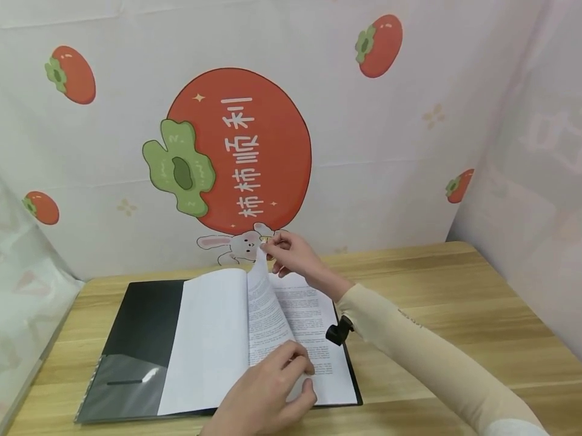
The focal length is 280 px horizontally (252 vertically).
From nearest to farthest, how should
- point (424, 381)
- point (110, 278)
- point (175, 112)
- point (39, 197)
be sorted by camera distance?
point (424, 381) → point (175, 112) → point (39, 197) → point (110, 278)

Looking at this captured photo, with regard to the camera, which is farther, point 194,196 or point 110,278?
point 110,278

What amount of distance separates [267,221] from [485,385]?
1.543 ft

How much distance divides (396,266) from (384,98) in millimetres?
422

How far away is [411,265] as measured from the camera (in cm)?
71.6

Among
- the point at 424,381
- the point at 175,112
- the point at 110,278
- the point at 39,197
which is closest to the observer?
the point at 424,381

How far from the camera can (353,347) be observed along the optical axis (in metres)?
0.56

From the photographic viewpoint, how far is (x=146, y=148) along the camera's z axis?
0.53m

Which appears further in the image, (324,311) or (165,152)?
(324,311)

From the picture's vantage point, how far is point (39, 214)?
0.57 metres

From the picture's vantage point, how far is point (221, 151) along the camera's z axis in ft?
1.80

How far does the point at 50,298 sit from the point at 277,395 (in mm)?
562

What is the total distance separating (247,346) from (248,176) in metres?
0.38

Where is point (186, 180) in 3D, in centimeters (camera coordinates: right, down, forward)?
(-21.9, -8.7, 57.4)

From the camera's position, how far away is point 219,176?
0.58 meters

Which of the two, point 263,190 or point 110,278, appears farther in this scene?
point 110,278

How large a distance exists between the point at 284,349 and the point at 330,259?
38.7 centimetres

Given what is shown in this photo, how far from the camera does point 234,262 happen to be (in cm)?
73.0

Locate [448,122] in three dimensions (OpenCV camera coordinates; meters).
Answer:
(0.297, -0.204, 0.574)

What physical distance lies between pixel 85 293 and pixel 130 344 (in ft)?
0.77

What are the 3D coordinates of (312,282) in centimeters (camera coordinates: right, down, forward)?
(3.4, 11.7, 47.0)

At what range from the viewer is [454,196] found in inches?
26.87

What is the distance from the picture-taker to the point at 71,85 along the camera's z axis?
1.459 ft
